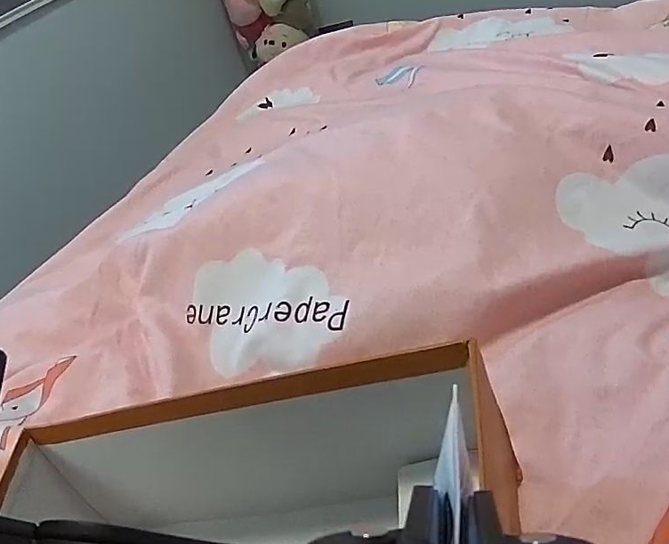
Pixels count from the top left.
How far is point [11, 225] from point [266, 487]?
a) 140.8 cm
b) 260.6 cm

a)

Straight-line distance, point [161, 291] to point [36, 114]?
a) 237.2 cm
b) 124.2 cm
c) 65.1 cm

b)

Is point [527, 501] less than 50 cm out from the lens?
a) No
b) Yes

b)

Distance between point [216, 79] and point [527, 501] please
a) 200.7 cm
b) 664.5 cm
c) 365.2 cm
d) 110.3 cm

a)

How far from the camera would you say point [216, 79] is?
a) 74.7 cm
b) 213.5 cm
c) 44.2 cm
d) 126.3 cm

b)

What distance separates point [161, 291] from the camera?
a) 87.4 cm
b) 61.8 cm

b)

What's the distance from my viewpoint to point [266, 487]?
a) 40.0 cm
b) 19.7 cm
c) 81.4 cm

a)

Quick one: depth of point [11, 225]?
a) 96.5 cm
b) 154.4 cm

b)

